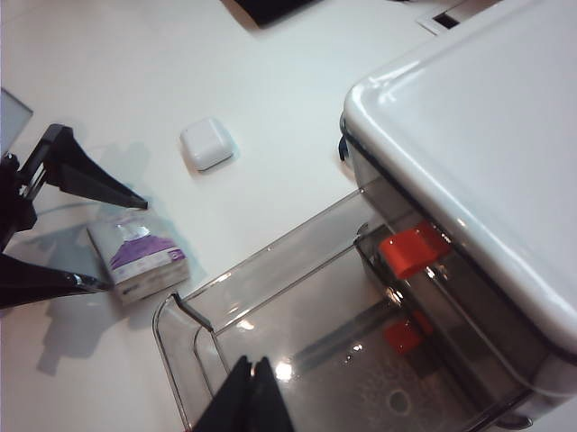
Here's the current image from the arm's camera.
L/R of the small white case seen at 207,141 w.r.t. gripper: Left
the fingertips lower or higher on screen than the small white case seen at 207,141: Lower
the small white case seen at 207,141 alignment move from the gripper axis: Left 3.1 in / down 2.4 in
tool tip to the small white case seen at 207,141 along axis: 11.9 in
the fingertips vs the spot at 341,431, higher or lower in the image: Higher
